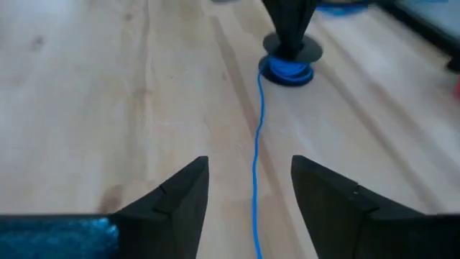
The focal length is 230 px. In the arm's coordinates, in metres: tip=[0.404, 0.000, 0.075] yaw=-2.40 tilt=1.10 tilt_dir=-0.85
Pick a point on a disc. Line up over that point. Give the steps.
Disc: at (289, 68)
Spot straight below the gripper: (239, 227)
Error right in the picture ≈ 0.057 m
Error up in the picture ≈ 0.166 m
Picture right, in the arm's axes = (cos(yaw), sin(yaw)) = (cos(-2.40), sin(-2.40)) = (-0.737, -0.675)
Picture up, in the arm's axes = (-sin(yaw), cos(yaw)) = (0.675, -0.737)
Move = error right × picture right + error up × picture up = 0.057 × (-0.737, -0.675) + 0.166 × (0.675, -0.737) = (0.070, -0.161) m
Goal = tip + move = (0.404, 0.000) + (0.070, -0.161) = (0.474, -0.161) m
Length of the move = √(0.070² + (-0.161)²) = 0.176 m
Lined up already (within 0.02 m)? 0.176 ≥ 0.02, so no
